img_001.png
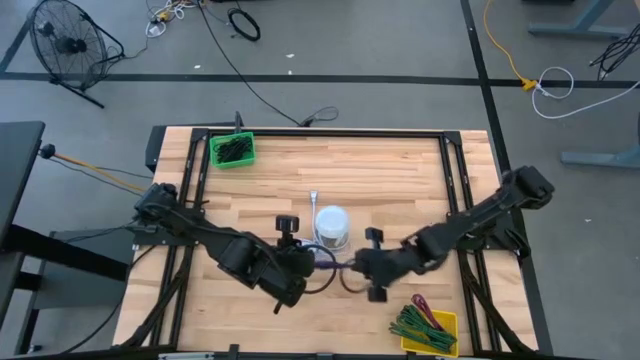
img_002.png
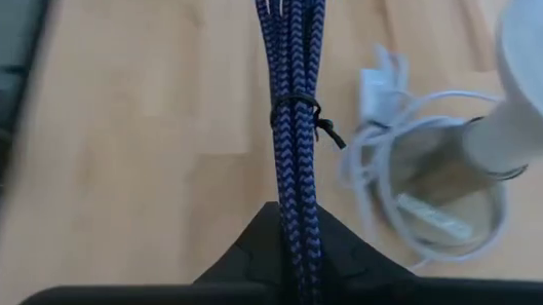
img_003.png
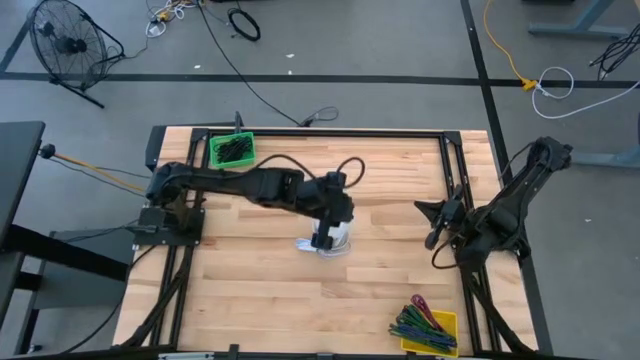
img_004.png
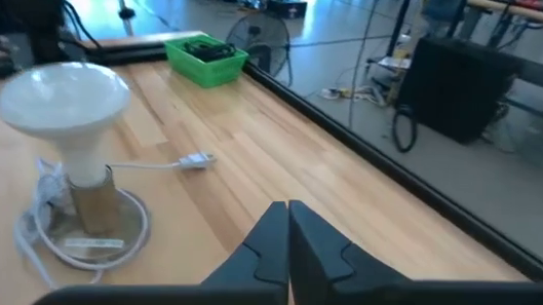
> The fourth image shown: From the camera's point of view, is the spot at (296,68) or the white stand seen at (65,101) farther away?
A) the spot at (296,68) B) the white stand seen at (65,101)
A)
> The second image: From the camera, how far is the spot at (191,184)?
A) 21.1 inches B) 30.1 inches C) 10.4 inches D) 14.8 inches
C)
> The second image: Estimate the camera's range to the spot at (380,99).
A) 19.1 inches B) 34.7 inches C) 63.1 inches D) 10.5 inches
D)
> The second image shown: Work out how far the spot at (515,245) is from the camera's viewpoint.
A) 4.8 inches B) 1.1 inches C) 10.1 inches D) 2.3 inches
C)
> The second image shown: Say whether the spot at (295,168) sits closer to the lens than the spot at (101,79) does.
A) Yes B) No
A)
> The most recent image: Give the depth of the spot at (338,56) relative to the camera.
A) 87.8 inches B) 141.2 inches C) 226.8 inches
B)
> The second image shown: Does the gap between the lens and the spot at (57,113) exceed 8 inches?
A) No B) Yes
B)
